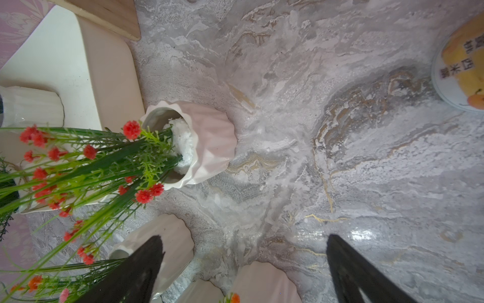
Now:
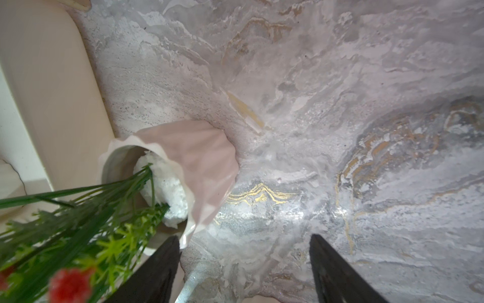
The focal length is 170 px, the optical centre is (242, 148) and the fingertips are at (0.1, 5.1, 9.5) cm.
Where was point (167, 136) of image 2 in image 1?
[183, 104]
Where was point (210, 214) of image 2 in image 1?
[210, 160]
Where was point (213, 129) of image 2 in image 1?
[218, 111]
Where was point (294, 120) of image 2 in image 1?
[276, 100]
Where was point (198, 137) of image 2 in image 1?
[206, 109]
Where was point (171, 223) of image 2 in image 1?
[183, 171]
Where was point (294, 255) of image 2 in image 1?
[284, 217]
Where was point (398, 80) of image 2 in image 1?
[348, 61]
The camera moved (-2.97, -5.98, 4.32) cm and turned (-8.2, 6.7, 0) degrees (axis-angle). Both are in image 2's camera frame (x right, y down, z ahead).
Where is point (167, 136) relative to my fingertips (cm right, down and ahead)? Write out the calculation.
Same point in image 1: (183, 104)
Lens distortion: small
Without the rotation = (183, 104) rotated by (8.2, -6.7, 0) degrees = (156, 74)
Shift in y = 74 - 136 = -62 px
Pixels from centre = 74 - 148 = -74 px
Depth = (focal length · move down - pixels from centre · move ahead) / shift = (170 · (-5.98) - (-74) · 4.32) / (-62) = (-1016.6 - (-319.68)) / (-62) = -696.92 / (-62) = 11.2 cm
Right of the camera = (x - centre x) · depth / focal length = (167 - 242) · 11.2 / 170 = -4.9 cm
Down from the camera = (y - centre y) · depth / focal length = (136 - 148) · 11.2 / 170 = -0.8 cm
Offset = (right, down, depth) - fingertips = (-4.9, -0.8, 11.2) - (0.1, 5.1, 9.5) = (-5.0, -5.9, 1.7) cm
Between the fingers? no
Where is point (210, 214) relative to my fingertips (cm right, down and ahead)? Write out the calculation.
Same point in image 1: (210, 160)
Lens distortion: small
Without the rotation = (210, 160) rotated by (8.2, -6.7, 0) degrees = (189, 136)
Shift in y = 136 - 214 = -78 px
Pixels from centre = 136 - 148 = -12 px
Depth = (focal length · move down - pixels from centre · move ahead) / shift = (170 · (-5.98) - (-12) · 4.32) / (-78) = (-1016.6 - (-51.84)) / (-78) = -964.76 / (-78) = 12.4 cm
Right of the camera ≈ -2.3 cm
Down from the camera ≈ 4.5 cm
Offset = (right, down, depth) - fingertips = (-2.3, 4.5, 12.4) - (0.1, 5.1, 9.5) = (-2.4, -0.6, 2.9) cm
Between the fingers? no
